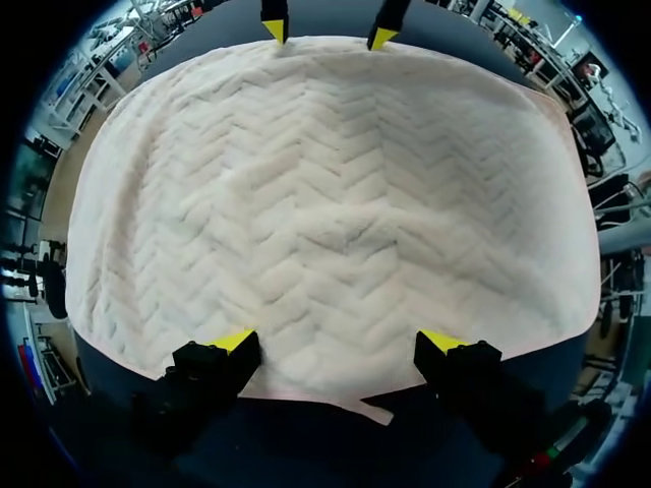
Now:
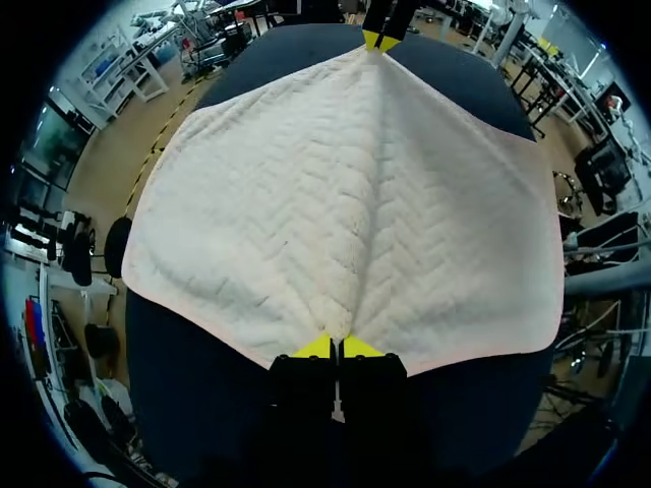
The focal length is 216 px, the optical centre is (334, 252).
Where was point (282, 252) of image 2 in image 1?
[218, 252]
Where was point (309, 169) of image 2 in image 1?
[257, 112]
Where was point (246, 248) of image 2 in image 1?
[168, 253]
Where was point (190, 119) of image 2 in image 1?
[122, 102]
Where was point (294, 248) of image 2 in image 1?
[237, 242]
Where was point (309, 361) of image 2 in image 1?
on the gripper
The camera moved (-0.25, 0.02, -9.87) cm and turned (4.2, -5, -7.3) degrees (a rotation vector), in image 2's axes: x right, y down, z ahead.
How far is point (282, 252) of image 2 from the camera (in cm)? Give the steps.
Match in image 1: (218, 252)
Lens distortion: too large to triangulate
Depth by eye: about 21.0 cm
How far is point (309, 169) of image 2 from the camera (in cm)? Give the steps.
Match in image 1: (257, 112)
Lens distortion: too large to triangulate
Depth by eye: about 22.8 cm
